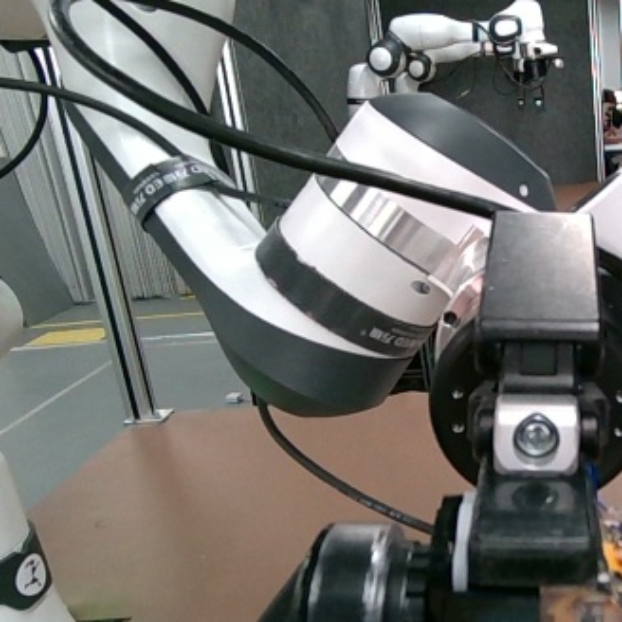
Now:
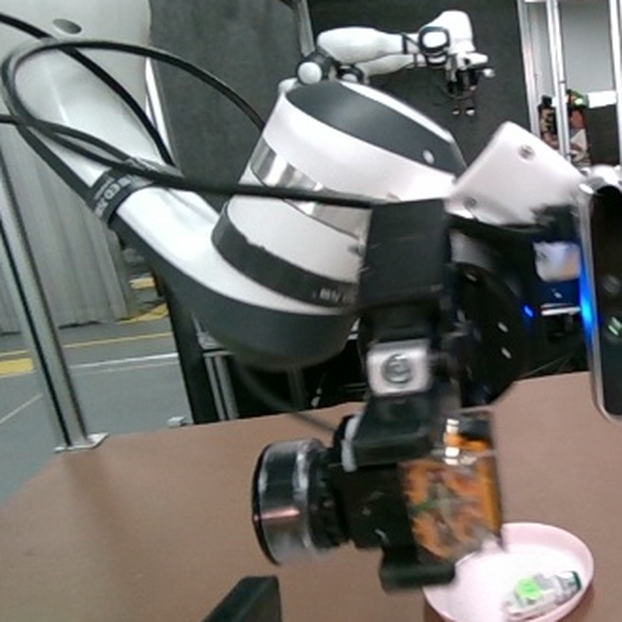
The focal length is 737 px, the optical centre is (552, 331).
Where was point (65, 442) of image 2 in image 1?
[134, 416]
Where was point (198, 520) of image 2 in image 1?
[260, 503]
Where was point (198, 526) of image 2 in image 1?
[260, 509]
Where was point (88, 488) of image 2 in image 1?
[154, 463]
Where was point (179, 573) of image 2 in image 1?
[242, 556]
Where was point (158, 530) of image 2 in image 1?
[221, 510]
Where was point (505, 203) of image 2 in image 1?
moved
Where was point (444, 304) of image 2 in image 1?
moved
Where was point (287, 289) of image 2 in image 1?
moved
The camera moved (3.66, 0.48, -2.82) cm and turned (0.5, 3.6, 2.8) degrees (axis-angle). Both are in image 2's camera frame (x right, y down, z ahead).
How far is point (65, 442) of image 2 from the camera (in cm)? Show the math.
In image 1: (134, 416)
Lens distortion: too large to triangulate
Depth by eye ≈ 125.6 cm
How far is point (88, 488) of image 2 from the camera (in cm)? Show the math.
In image 1: (154, 463)
Lens distortion: too large to triangulate
Depth by eye ≈ 110.5 cm
